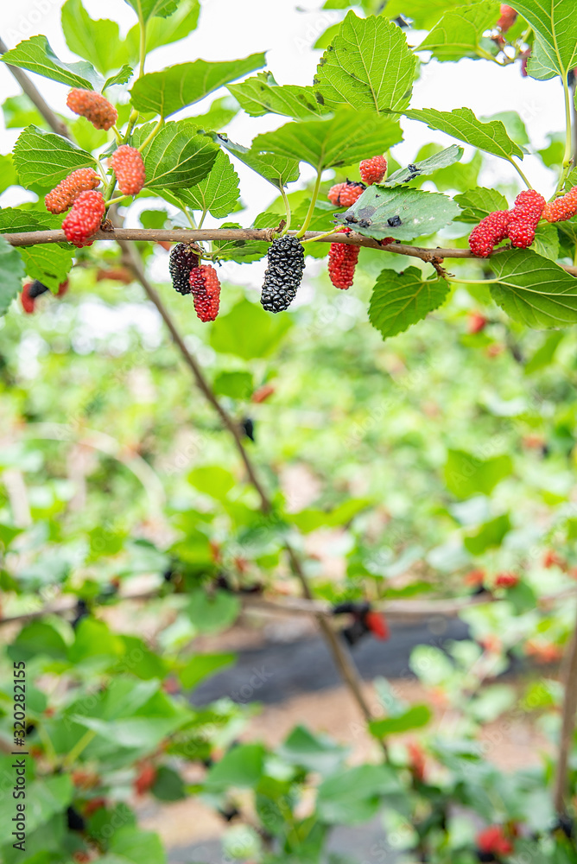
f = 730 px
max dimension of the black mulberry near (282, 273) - 29 mm
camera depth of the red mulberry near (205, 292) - 287 mm
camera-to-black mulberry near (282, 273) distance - 279 mm
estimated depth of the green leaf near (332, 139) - 245 mm
